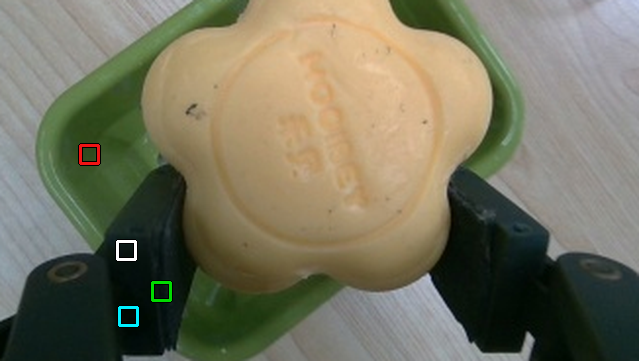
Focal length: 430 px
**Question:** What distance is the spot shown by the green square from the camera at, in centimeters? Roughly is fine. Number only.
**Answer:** 7

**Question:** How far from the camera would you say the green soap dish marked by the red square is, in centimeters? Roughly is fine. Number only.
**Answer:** 12

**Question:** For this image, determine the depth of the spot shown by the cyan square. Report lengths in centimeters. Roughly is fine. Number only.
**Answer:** 7

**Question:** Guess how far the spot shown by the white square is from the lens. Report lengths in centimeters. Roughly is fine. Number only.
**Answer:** 6

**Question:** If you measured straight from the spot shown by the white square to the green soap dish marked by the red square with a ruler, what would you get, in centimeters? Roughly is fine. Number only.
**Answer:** 7

